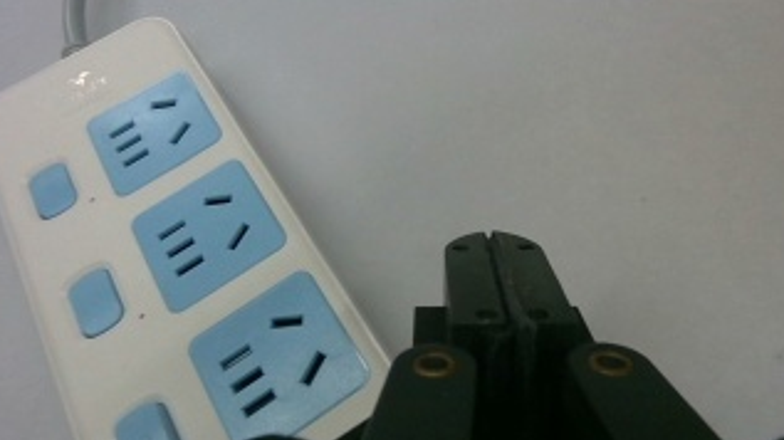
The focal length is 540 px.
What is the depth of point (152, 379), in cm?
12.7
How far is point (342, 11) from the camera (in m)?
0.22
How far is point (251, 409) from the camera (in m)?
0.12
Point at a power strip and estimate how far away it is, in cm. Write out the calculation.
Pixel: (213, 349)
Edge pixels: (36, 313), (290, 208)
Apparent size = √((290 - 36)² + (313 - 208)²) = 275 px
True size ≈ 7.1 cm
Depth = focal length × true size / apparent size = 540 × 7.1 / 275 = 13.9 cm
